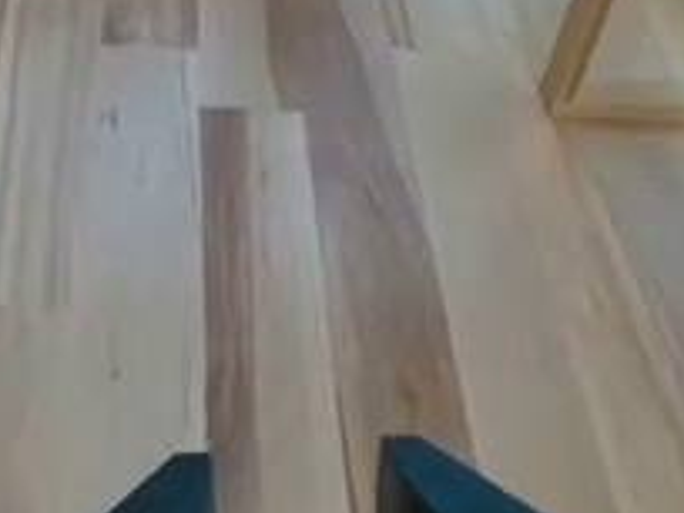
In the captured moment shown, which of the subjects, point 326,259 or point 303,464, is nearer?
point 303,464

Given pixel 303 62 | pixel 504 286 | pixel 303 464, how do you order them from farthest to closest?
1. pixel 303 62
2. pixel 504 286
3. pixel 303 464

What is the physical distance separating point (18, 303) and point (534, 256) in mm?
198

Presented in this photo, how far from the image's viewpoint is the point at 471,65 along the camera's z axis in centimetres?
51.3

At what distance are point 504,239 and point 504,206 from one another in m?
0.020

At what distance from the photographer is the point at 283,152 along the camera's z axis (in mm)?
452

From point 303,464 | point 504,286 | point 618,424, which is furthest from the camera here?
point 504,286

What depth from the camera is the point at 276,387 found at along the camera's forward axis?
369mm

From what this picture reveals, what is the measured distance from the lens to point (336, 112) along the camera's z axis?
18.70 inches

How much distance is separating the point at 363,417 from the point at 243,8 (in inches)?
9.18

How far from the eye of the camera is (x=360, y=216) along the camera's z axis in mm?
433

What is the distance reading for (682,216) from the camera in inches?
18.30

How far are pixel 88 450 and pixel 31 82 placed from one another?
0.188 metres

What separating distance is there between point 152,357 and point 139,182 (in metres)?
0.087

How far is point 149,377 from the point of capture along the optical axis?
36.3 centimetres

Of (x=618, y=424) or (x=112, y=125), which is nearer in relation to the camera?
(x=618, y=424)

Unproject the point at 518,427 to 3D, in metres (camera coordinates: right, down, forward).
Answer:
(0.058, 0.058, 0.377)

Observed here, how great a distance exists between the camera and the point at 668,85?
51.8cm

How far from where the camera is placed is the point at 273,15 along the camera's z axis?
51.6 cm

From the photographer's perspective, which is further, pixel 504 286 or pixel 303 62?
pixel 303 62

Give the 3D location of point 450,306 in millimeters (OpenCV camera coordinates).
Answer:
(38, 19, 409)

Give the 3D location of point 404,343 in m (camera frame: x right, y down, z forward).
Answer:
(0.020, 0.031, 0.394)

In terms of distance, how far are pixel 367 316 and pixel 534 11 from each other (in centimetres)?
22.5
